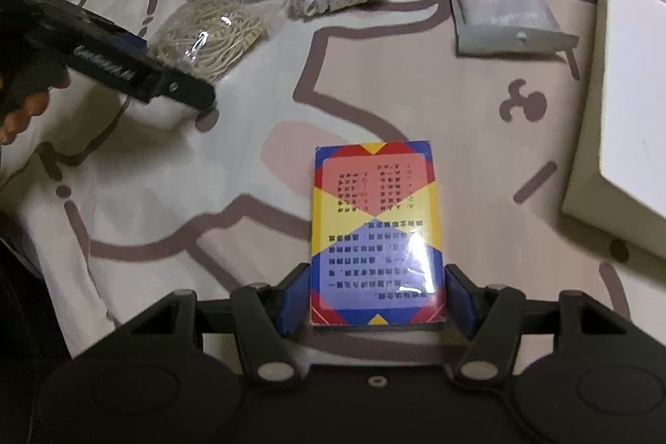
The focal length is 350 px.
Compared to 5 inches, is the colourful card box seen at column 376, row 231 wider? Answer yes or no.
no

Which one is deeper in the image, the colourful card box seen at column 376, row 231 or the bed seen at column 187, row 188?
bed

